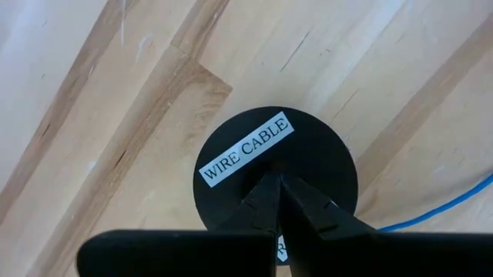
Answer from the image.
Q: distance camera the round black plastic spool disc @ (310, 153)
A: About 10.9 cm
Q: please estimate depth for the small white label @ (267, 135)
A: About 11.0 cm
